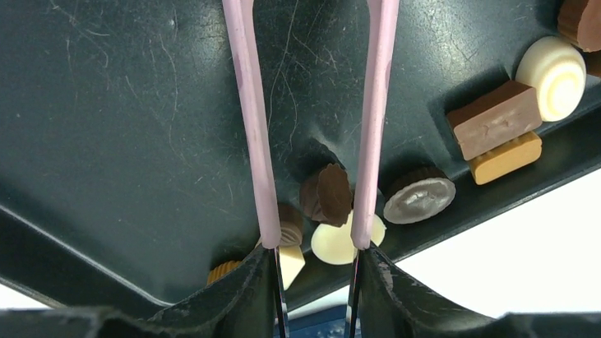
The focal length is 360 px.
<question>Tell me if the chocolate at (x=501, y=116) is wider than 0.05 metres. Return a boolean.</question>
<answer>False</answer>
